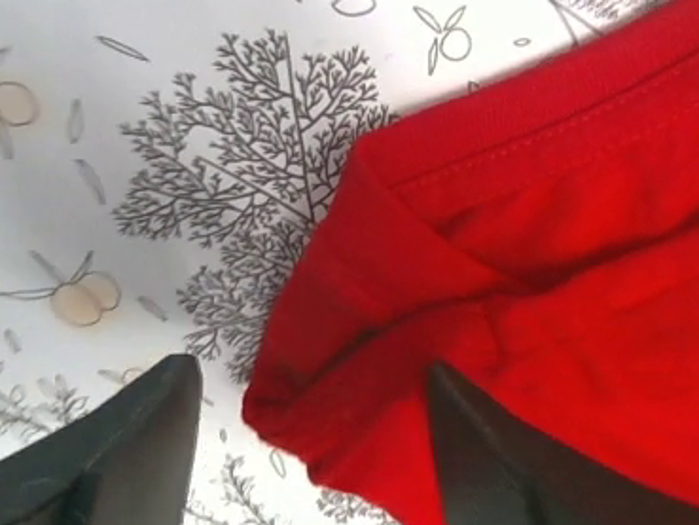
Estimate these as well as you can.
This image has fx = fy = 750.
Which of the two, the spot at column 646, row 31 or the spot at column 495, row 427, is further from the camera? It would be the spot at column 646, row 31.
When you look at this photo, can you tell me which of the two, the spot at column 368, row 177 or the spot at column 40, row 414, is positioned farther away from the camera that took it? Looks like the spot at column 40, row 414.
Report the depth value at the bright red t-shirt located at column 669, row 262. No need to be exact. It's about 6 inches away.
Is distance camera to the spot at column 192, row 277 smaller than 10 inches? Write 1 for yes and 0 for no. 1
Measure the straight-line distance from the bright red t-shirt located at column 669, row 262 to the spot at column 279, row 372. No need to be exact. Just about 3 inches.
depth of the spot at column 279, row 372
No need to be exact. That's 6 inches.
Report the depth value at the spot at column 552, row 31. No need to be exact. Somewhere near 5 inches.
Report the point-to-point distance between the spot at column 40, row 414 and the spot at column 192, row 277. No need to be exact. Somewhere around 2 inches.
